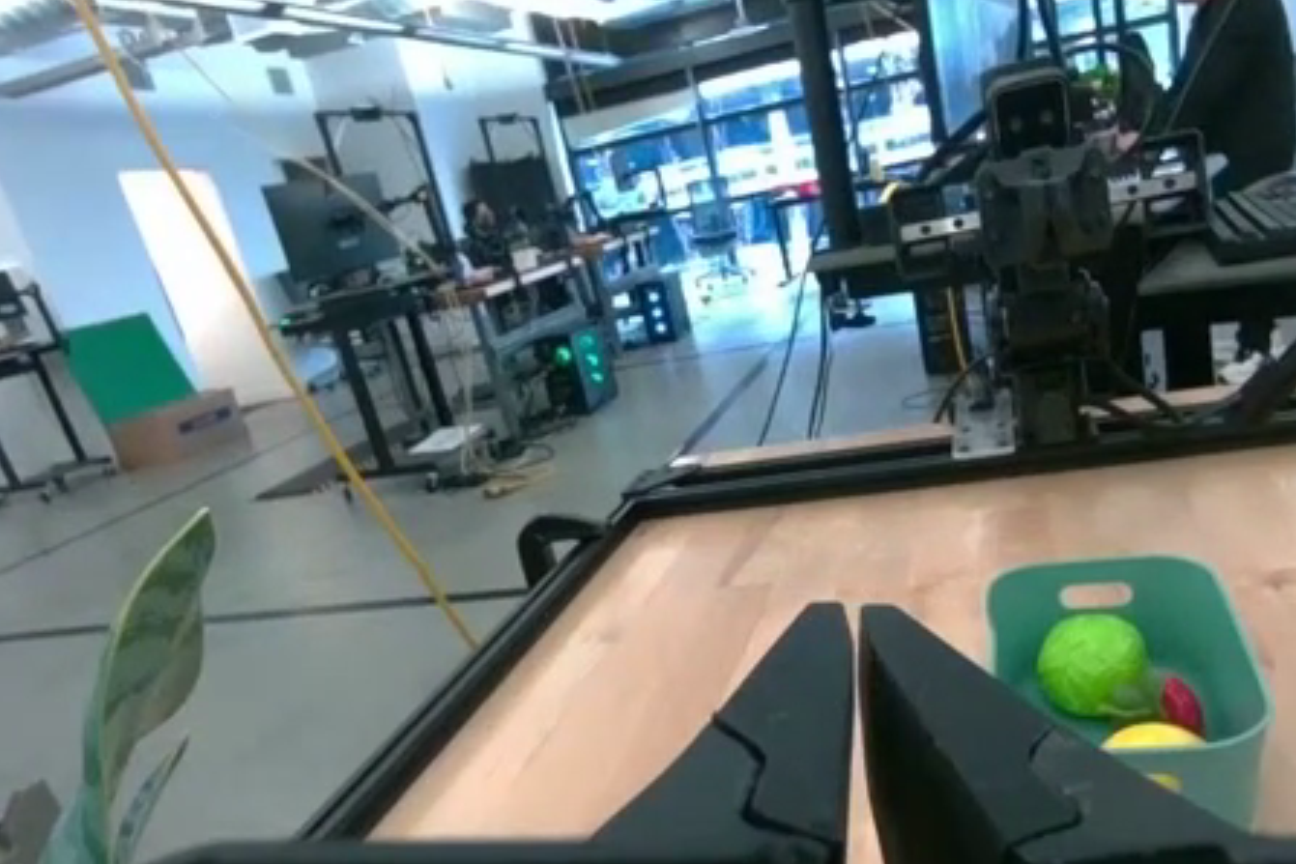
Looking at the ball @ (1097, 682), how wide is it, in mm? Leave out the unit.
48
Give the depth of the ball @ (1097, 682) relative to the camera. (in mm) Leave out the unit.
405
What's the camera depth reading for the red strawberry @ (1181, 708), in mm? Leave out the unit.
387
